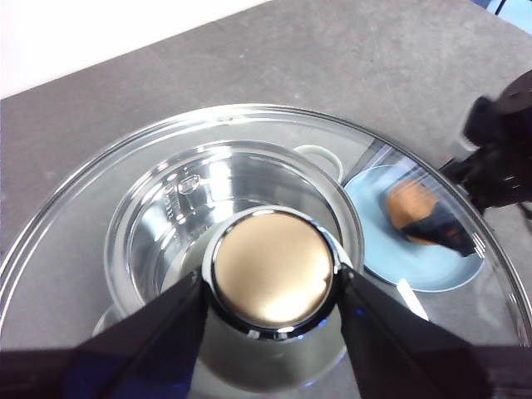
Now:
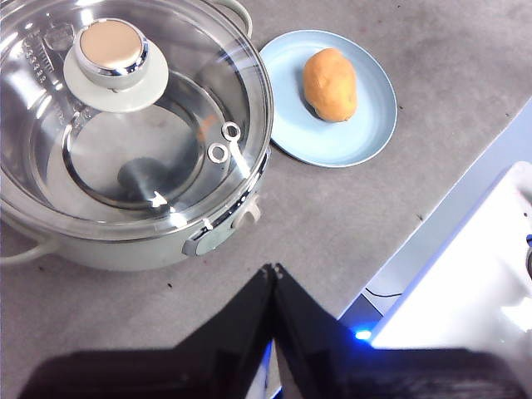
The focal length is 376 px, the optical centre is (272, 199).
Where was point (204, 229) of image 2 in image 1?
hidden
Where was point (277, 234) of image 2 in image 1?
hidden
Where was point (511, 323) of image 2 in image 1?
out of view
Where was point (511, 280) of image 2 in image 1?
out of view
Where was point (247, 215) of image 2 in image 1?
hidden
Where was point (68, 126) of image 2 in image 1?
[184, 254]
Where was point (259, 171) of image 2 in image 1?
hidden
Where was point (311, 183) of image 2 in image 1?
hidden
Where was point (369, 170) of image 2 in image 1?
[464, 299]
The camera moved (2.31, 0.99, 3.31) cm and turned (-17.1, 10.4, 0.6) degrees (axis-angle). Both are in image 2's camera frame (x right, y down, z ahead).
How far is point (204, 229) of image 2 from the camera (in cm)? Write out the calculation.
In image 1: hidden, so can't triangulate
Estimated depth ≈ 30.5 cm
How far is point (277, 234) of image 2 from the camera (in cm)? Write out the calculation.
In image 1: hidden, so can't triangulate
Estimated depth ≈ 44.0 cm
